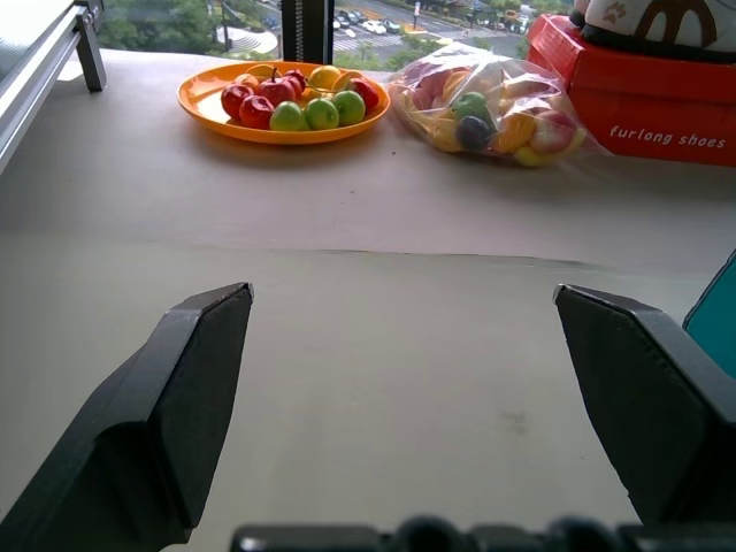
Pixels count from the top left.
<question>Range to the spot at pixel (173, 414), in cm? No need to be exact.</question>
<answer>6</answer>
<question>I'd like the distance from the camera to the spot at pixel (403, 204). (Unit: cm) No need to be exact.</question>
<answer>33</answer>
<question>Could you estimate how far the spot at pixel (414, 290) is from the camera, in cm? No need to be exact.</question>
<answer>25</answer>
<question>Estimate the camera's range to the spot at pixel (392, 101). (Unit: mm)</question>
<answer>449</answer>
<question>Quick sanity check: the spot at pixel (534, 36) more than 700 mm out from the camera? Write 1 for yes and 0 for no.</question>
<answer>0</answer>
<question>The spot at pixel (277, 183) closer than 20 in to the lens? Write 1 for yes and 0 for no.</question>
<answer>1</answer>
